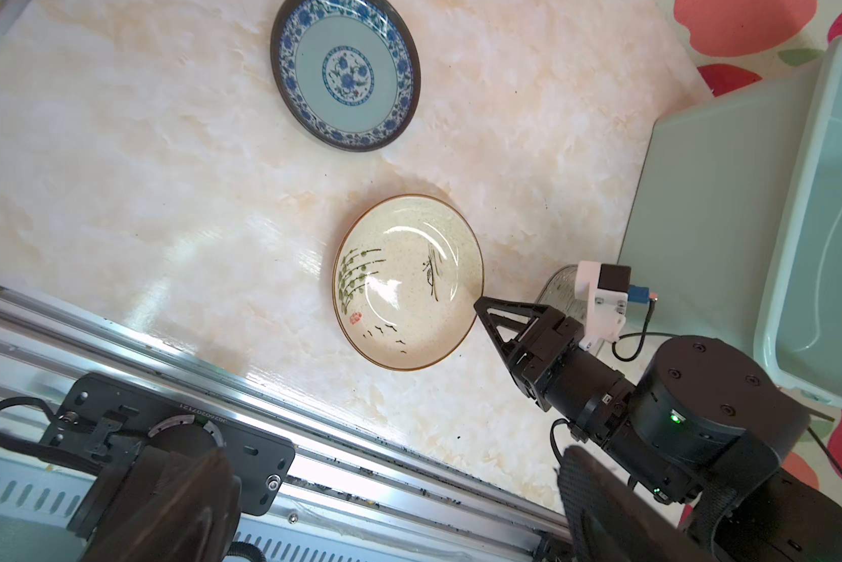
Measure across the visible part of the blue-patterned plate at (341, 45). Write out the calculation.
True size ~ 14.9 cm
Opposite edges: (285, 101), (405, 26)
Size in pixels = sqrt((405 - 285)**2 + (101 - 26)**2) = 142 px
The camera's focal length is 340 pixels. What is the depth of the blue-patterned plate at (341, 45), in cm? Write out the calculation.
Depth = focal length * true size / size in pixels = 340 * 14.9 / 142 = 35.7 cm
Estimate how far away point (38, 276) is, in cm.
27.1
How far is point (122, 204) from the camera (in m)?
0.29
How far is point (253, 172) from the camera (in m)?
0.33
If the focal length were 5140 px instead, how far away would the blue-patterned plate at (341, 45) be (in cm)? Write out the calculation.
Depth = focal length * true size / size in pixels = 5140 * 14.9 / 142 = 539.3 cm
